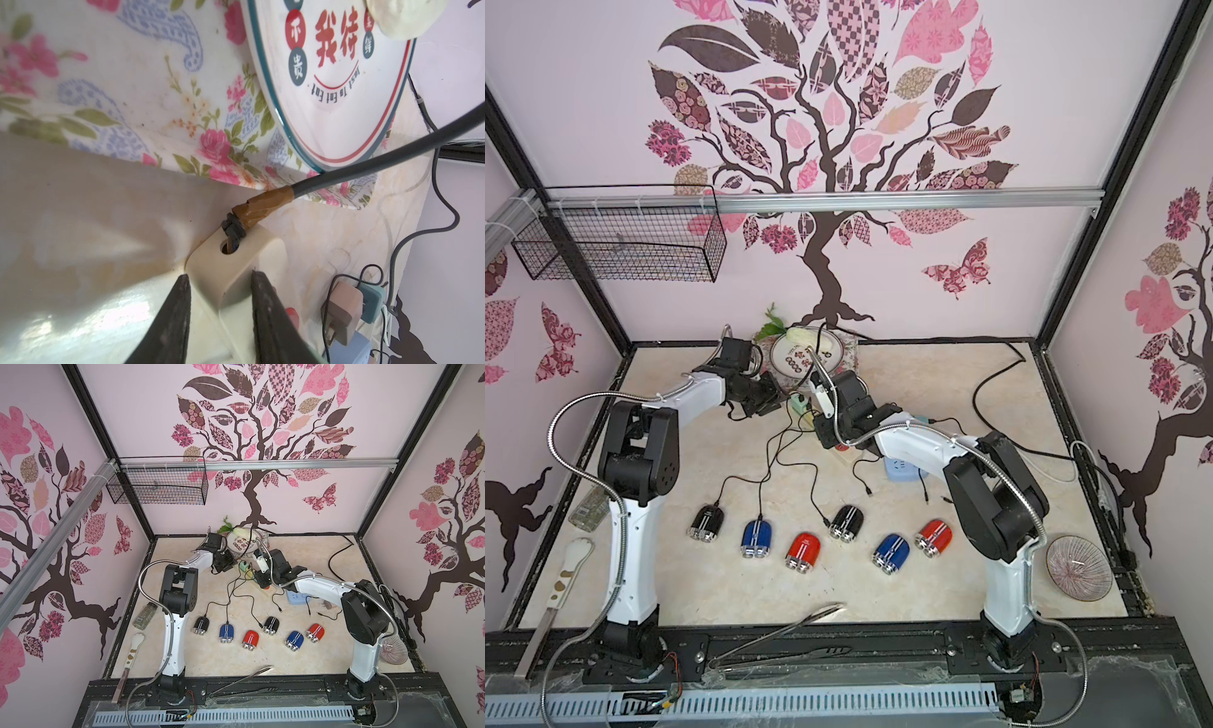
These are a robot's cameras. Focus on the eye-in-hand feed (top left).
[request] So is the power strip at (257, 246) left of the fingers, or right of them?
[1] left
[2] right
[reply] 2
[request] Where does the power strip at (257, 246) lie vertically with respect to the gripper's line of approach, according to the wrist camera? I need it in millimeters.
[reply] 14 mm up.
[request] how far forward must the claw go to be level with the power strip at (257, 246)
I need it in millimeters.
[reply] 10 mm.
